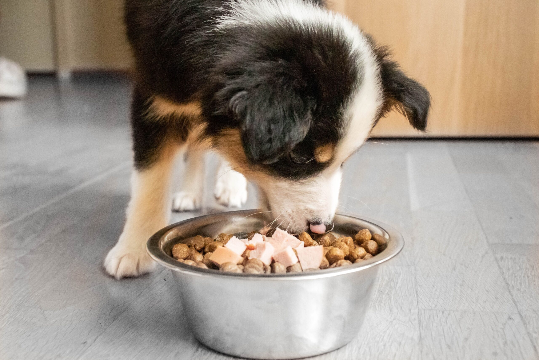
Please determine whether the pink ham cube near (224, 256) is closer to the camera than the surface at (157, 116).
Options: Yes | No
Yes
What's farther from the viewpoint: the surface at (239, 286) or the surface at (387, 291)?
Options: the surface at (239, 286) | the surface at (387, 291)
the surface at (387, 291)
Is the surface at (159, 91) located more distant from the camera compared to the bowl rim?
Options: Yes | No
Yes
